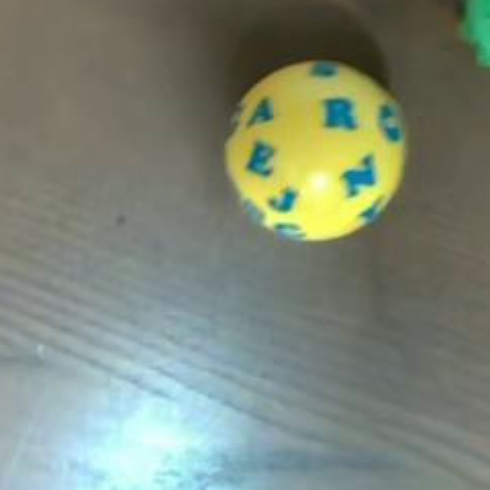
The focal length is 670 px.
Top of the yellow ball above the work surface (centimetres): 6.5
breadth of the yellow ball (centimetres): 6.3
